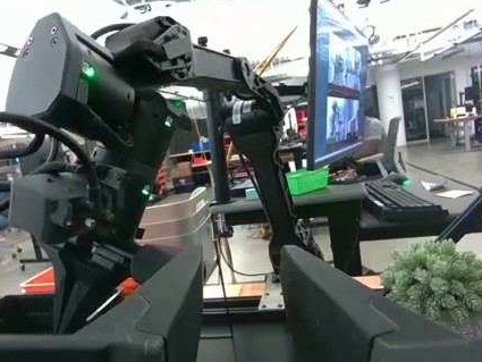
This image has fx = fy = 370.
how should u move the fingers to reach the black basket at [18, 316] (side, height, depth)
Measure in inches. Use signs: + is right and up and forward. (-9.0, -8.5, 9.7)
